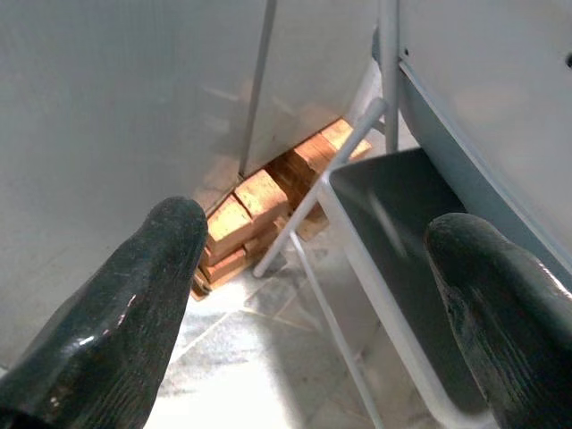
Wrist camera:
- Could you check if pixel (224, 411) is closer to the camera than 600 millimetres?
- No.
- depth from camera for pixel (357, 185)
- 21.1 inches.
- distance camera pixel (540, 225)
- 11.1 inches.
